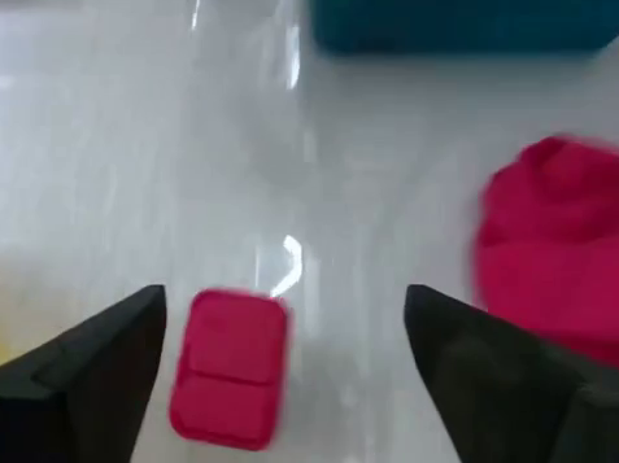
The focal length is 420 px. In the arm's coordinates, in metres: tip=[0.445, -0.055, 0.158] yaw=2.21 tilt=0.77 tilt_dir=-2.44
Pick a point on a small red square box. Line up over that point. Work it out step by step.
Small red square box: at (230, 366)
Going straight down, the gripper lands at: (288, 354)
Offset right in the image ≈ -0.026 m
Offset up in the image ≈ -0.006 m
Image right, in the arm's axes = (cos(yaw), sin(yaw)) = (cos(2.21), sin(2.21)) = (-0.597, 0.803)
Image up, in the arm's axes = (-sin(yaw), cos(yaw)) = (-0.803, -0.597)
Move = offset right × image right + offset up × image up = -0.026 × (-0.597, 0.803) + (-0.006) × (-0.803, -0.597) = (0.020, -0.017) m
New position = tip + move = (0.445, -0.055) + (0.020, -0.017) = (0.465, -0.072) m
Distance to move = √(0.020² + (-0.017)²) = 0.026 m
Lined up before moving (within 0.02 m)? 0.026 ≥ 0.02, so no
